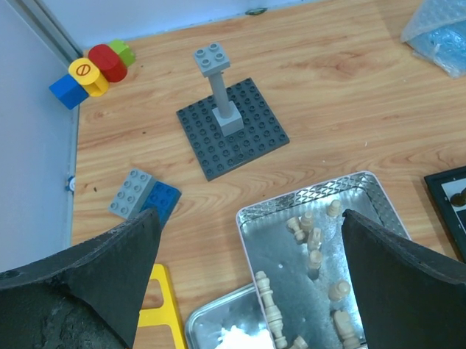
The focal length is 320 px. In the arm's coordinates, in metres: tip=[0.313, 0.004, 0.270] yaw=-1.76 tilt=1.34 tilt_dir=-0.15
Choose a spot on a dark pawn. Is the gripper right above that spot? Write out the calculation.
Dark pawn: at (459, 200)
Going straight down, the gripper lands at: (280, 284)
Offset right in the picture ≈ 0.209 m
Offset up in the picture ≈ 0.088 m
Picture right, in the arm's axes = (cos(yaw), sin(yaw)) = (cos(-1.76), sin(-1.76)) = (-0.188, -0.982)
Picture up, in the arm's axes = (-sin(yaw), cos(yaw)) = (0.982, -0.188)
Move = offset right * picture right + offset up * picture up = 0.209 * (-0.188, -0.982) + 0.088 * (0.982, -0.188) = (0.047, -0.222) m
New position = tip + move = (0.313, 0.004) + (0.047, -0.222) = (0.360, -0.218) m
Distance to move = sqrt(0.047^2 + (-0.222)^2) = 0.227 m
Lined up (within 0.02 m)? 0.227 >= 0.02, so no
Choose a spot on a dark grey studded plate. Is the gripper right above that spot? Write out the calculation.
Dark grey studded plate: at (223, 152)
Going straight down, the gripper lands at: (280, 284)
Offset right in the picture ≈ -0.075 m
Offset up in the picture ≈ 0.177 m
Picture right, in the arm's axes = (cos(yaw), sin(yaw)) = (cos(-1.76), sin(-1.76)) = (-0.188, -0.982)
Picture up, in the arm's axes = (-sin(yaw), cos(yaw)) = (0.982, -0.188)
Move = offset right * picture right + offset up * picture up = -0.075 * (-0.188, -0.982) + 0.177 * (0.982, -0.188) = (0.188, 0.040) m
New position = tip + move = (0.313, 0.004) + (0.188, 0.040) = (0.501, 0.044) m
Distance to move = sqrt(0.188^2 + 0.040^2) = 0.192 m
Lined up (within 0.02 m)? 0.192 >= 0.02, so no
